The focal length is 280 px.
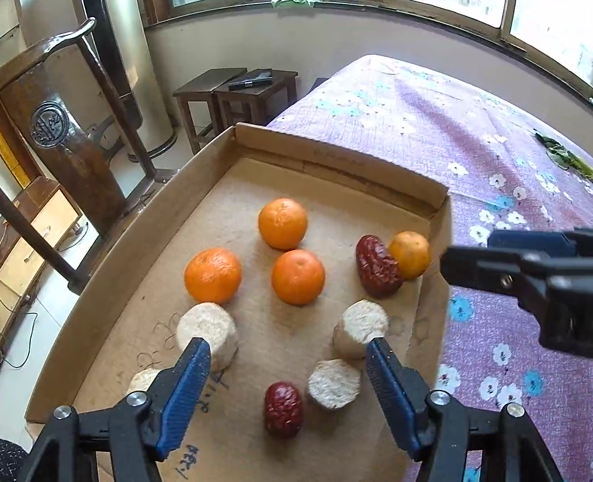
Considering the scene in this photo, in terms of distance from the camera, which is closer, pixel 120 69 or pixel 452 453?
pixel 452 453

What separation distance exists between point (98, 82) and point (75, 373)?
0.662 m

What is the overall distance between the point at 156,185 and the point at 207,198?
21.69 inches

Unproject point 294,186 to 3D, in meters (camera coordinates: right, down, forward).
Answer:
(-0.001, -0.049, 0.247)

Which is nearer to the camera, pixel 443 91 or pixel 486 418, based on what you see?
pixel 486 418

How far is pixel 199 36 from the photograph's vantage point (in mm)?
1234

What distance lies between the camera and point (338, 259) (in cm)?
20.2

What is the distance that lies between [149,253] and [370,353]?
6.62 inches

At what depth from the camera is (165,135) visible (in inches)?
65.61

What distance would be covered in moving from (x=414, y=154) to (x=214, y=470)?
354mm

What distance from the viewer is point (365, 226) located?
8.81 inches

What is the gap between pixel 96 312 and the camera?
147 millimetres

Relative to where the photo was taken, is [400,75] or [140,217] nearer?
[140,217]

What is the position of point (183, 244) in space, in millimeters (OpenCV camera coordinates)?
(-88, 2, 205)

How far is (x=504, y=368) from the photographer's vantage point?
14.9 cm

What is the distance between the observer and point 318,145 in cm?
23.1

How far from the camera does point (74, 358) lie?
0.129 meters
